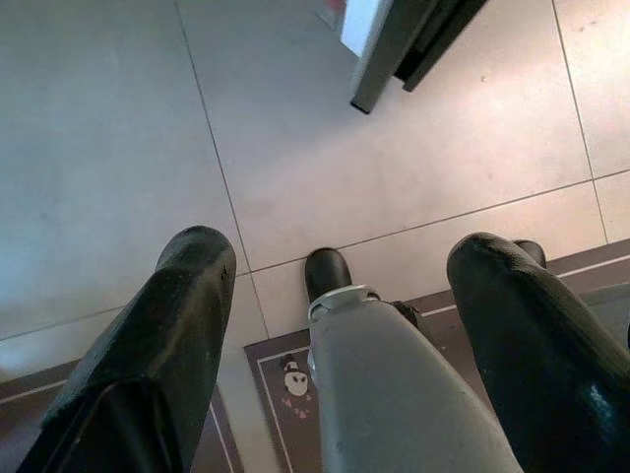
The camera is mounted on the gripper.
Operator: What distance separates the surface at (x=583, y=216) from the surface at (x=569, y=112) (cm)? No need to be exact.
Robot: ~17 centimeters
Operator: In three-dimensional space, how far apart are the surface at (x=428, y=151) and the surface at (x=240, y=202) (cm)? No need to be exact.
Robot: About 30 centimeters, straight-line.
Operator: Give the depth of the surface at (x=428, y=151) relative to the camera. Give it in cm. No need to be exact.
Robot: About 63 centimeters from the camera.
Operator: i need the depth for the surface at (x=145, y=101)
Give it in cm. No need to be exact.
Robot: It's roughly 61 centimeters from the lens.
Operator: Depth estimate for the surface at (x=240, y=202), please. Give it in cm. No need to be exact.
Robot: The surface at (x=240, y=202) sits about 62 centimeters away.
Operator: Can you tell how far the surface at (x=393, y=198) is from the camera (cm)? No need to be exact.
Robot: Around 63 centimeters.
